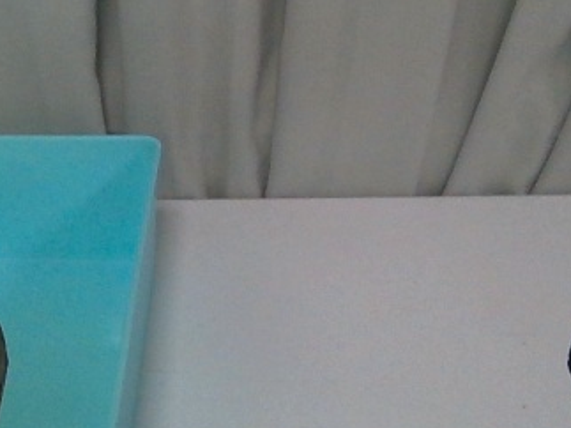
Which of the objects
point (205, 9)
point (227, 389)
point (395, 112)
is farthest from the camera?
point (395, 112)

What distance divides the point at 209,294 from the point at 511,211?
274 mm

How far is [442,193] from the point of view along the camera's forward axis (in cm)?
62.6

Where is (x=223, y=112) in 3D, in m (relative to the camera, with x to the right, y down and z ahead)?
(-0.049, -0.080, 0.550)

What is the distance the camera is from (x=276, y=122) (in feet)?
1.815

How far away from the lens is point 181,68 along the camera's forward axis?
0.513 metres

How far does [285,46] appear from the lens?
1.667 ft

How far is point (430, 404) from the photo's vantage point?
440 millimetres

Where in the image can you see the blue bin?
[2,186]

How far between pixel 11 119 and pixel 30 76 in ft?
0.140

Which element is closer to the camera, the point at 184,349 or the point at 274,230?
the point at 184,349

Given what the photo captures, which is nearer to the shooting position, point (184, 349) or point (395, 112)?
point (184, 349)

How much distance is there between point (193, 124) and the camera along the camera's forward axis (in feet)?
1.800

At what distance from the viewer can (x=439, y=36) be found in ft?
1.688

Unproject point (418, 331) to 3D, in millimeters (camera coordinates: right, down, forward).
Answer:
(88, 78, 488)

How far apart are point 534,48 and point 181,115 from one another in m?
0.268

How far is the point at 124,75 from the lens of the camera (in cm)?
51.1

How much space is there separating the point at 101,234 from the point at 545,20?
355 millimetres
